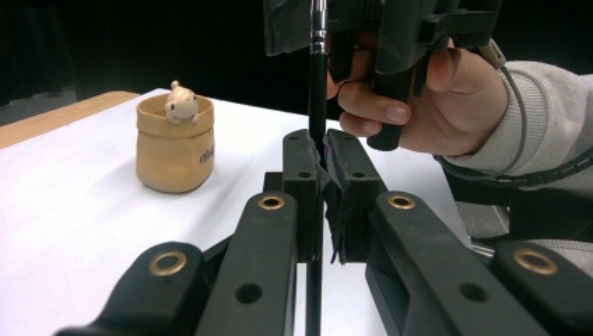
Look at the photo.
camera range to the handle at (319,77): 96 mm
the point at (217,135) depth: 436 mm
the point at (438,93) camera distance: 204 mm
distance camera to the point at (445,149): 241 mm
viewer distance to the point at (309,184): 77 mm
